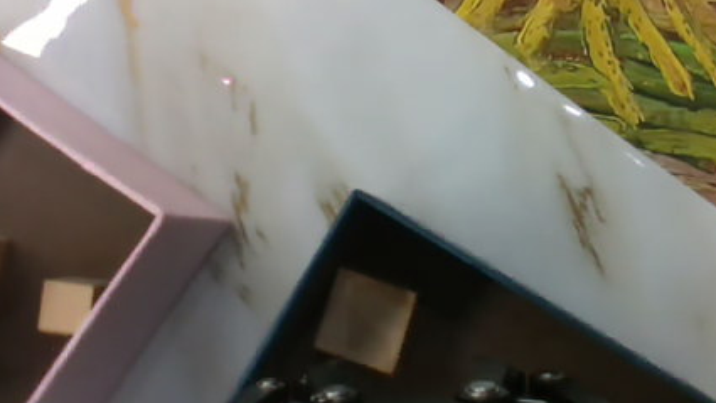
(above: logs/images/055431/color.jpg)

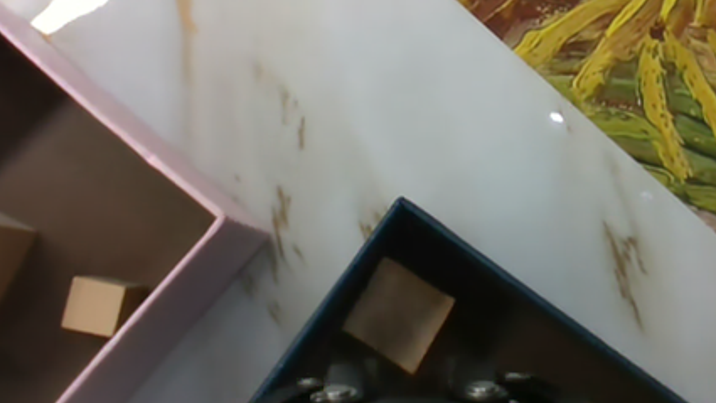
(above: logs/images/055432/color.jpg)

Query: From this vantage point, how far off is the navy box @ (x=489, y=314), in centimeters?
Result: 29.9 centimeters
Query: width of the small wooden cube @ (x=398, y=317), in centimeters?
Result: 3.2 centimeters
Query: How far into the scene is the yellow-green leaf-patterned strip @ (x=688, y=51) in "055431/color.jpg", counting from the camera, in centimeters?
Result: 31.2 centimeters
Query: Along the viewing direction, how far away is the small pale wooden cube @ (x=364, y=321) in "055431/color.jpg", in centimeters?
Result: 28.4 centimeters
